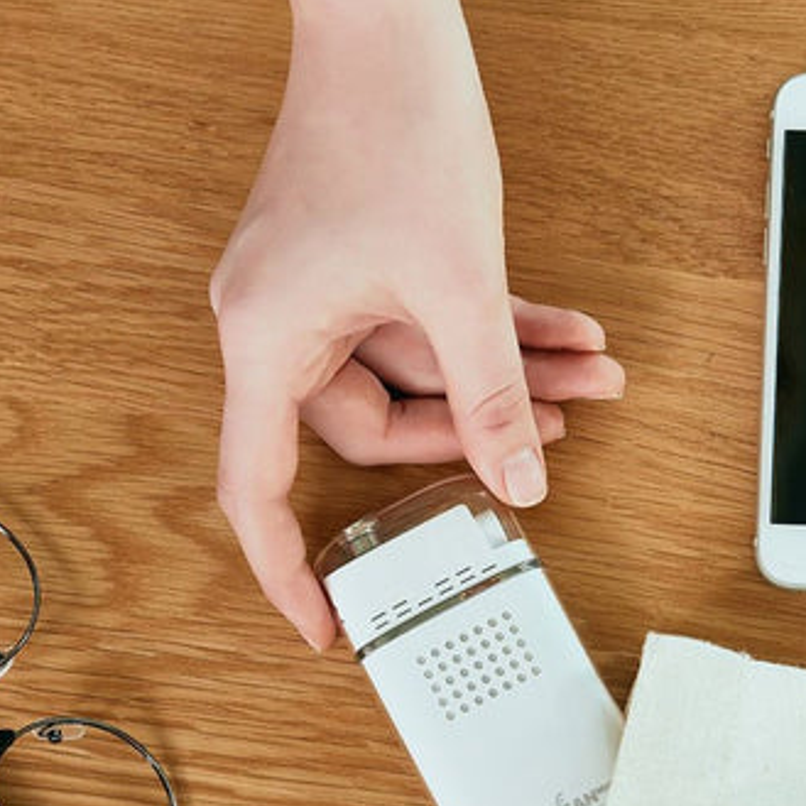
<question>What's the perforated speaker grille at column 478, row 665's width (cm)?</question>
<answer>2.8 centimeters</answer>
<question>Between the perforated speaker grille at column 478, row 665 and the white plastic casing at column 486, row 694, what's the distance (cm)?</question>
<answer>0.8 centimeters</answer>
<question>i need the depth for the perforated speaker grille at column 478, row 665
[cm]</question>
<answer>60.7 centimeters</answer>
